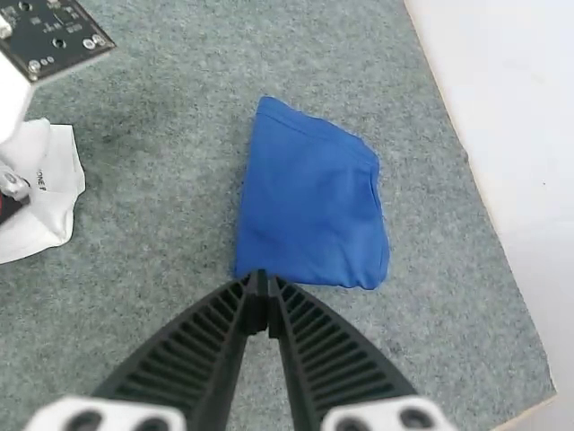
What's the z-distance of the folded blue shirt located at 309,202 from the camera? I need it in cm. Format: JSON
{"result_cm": 38.0}

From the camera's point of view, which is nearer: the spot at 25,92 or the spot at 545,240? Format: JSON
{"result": "spot at 25,92"}

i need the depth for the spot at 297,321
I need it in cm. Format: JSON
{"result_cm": 10.9}

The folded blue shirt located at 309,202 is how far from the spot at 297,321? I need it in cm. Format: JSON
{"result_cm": 27.5}

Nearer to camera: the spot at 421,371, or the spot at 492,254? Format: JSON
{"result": "spot at 421,371"}

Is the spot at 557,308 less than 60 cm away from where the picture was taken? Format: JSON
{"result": true}

